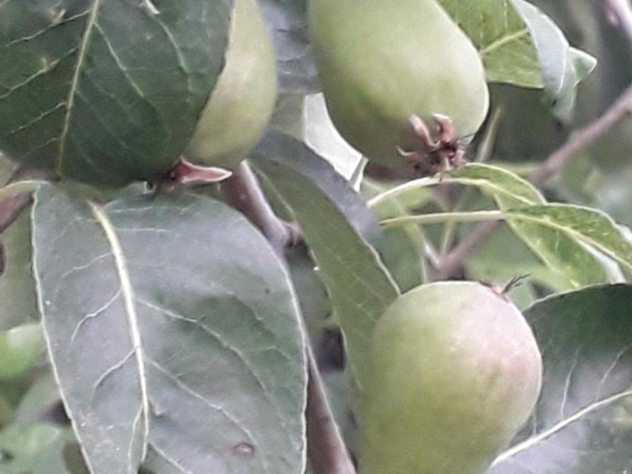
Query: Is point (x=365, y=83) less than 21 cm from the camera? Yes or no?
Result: no
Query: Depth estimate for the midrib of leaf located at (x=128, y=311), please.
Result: From where the picture was taken, the midrib of leaf located at (x=128, y=311) is about 406 mm away.
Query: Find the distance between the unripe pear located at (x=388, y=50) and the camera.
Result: The camera is separated from the unripe pear located at (x=388, y=50) by 398 mm.
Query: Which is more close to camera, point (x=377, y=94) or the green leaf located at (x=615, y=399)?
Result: Point (x=377, y=94) and the green leaf located at (x=615, y=399) differ in depth, and the closer of them is point (x=377, y=94).
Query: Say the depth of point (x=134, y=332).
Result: The distance from the camera to point (x=134, y=332) is 404 mm.
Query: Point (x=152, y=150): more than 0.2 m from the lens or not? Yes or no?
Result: yes
